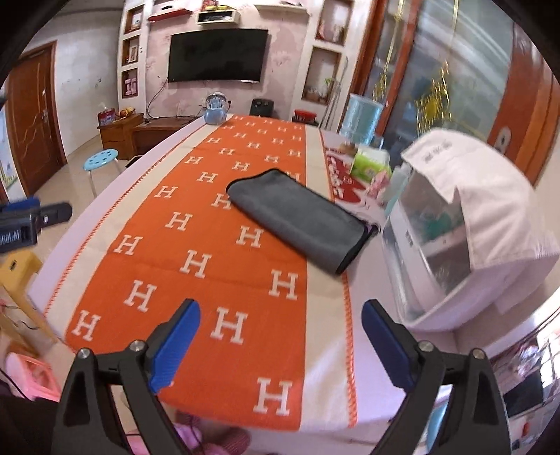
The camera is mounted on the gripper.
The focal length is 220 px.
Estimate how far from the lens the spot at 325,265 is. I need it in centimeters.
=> about 36.4 centimeters
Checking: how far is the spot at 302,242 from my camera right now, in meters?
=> about 0.383 meters
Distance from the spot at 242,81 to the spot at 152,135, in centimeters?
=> about 116.5 centimeters
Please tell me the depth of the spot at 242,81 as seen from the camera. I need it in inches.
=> about 69.1 inches
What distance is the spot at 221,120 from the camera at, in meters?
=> about 0.836 meters
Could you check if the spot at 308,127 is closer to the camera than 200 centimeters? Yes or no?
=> yes
